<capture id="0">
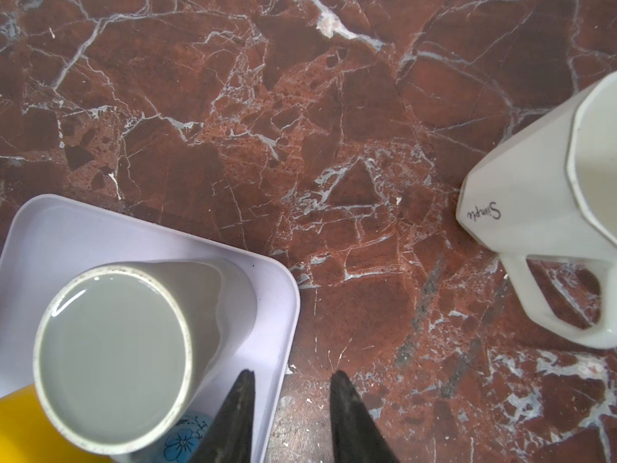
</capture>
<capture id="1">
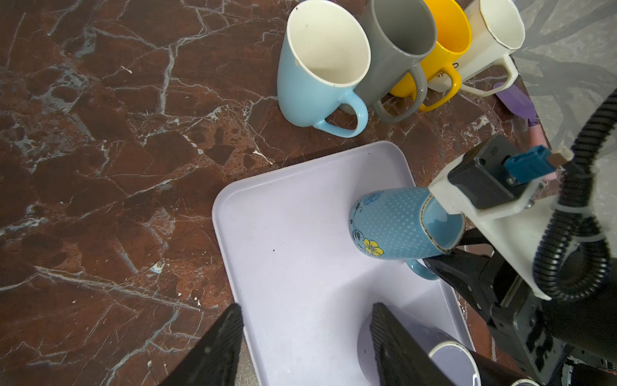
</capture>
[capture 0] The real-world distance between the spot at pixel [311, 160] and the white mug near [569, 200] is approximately 16.5cm.
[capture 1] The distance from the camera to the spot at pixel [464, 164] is 13.5cm.
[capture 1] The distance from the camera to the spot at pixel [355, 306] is 26.7cm.
